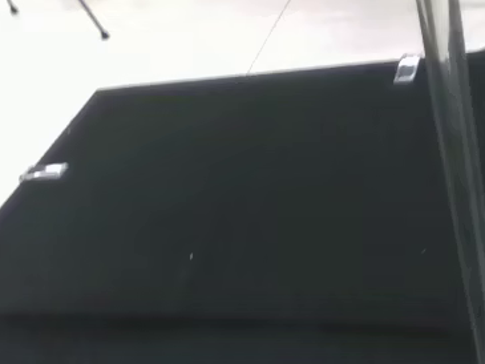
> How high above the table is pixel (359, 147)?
It's 0.0 cm up.
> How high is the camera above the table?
The camera is at 36.9 cm.
